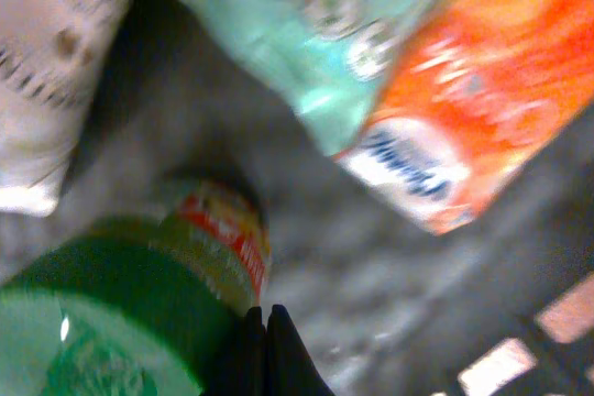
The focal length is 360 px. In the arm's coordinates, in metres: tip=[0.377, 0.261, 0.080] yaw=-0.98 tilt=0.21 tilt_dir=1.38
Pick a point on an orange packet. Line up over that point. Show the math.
Orange packet: at (513, 61)
Spot straight below the gripper: (288, 238)
Offset right in the image ≈ 0.062 m
Offset up in the image ≈ 0.068 m
Image right, in the arm's axes = (cos(yaw), sin(yaw)) = (cos(-0.98), sin(-0.98)) = (0.557, -0.830)
Image up, in the arm's axes = (-sin(yaw), cos(yaw)) = (0.830, 0.557)
Move = offset right * image right + offset up * image up = 0.062 * (0.557, -0.830) + 0.068 * (0.830, 0.557) = (0.091, -0.014) m
New position = tip + move = (0.377, 0.261) + (0.091, -0.014) = (0.468, 0.247) m
Distance to move = sqrt(0.091^2 + (-0.014)^2) = 0.092 m
Already lined up (within 0.02 m)? 0.092 >= 0.02, so no
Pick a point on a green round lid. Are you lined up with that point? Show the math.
Green round lid: at (107, 323)
Spot straight below the gripper: (288, 238)
Offset right in the image ≈ -0.027 m
Offset up in the image ≈ 0.017 m, after correcting for the viewing angle (in raw pixels, the point is below the landing spot)
Image right, in the arm's axes = (cos(yaw), sin(yaw)) = (cos(-0.98), sin(-0.98)) = (0.557, -0.830)
Image up, in the arm's axes = (-sin(yaw), cos(yaw)) = (0.830, 0.557)
Move = offset right * image right + offset up * image up = -0.027 * (0.557, -0.830) + 0.017 * (0.830, 0.557) = (-0.001, 0.032) m
New position = tip + move = (0.377, 0.261) + (-0.001, 0.032) = (0.376, 0.293) m
Distance to move = sqrt((-0.001)^2 + 0.032^2) = 0.032 m
Lined up (within 0.02 m)? 0.032 >= 0.02, so no
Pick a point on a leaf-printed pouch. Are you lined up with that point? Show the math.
Leaf-printed pouch: at (11, 53)
Spot straight below the gripper: (288, 238)
Offset right in the image ≈ -0.073 m
Offset up in the image ≈ 0.069 m
Image right, in the arm's axes = (cos(yaw), sin(yaw)) = (cos(-0.98), sin(-0.98)) = (0.557, -0.830)
Image up, in the arm's axes = (-sin(yaw), cos(yaw)) = (0.830, 0.557)
Move = offset right * image right + offset up * image up = -0.073 * (0.557, -0.830) + 0.069 * (0.830, 0.557) = (0.017, 0.099) m
New position = tip + move = (0.377, 0.261) + (0.017, 0.099) = (0.394, 0.360) m
Distance to move = sqrt(0.017^2 + 0.099^2) = 0.100 m
Lined up (within 0.02 m)? 0.100 >= 0.02, so no
